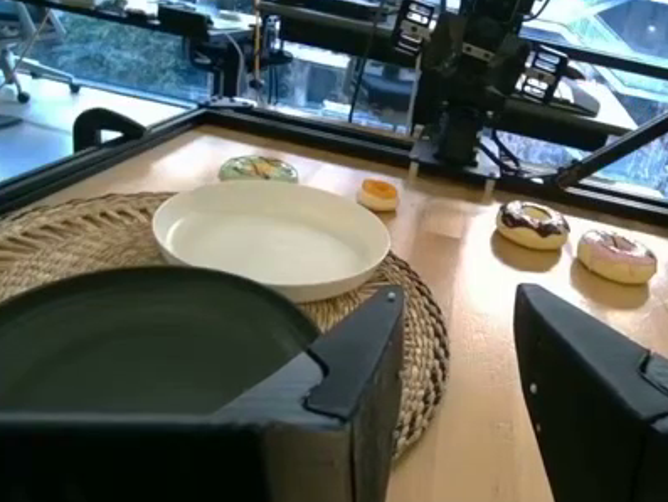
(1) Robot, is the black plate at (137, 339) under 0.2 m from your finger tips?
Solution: no
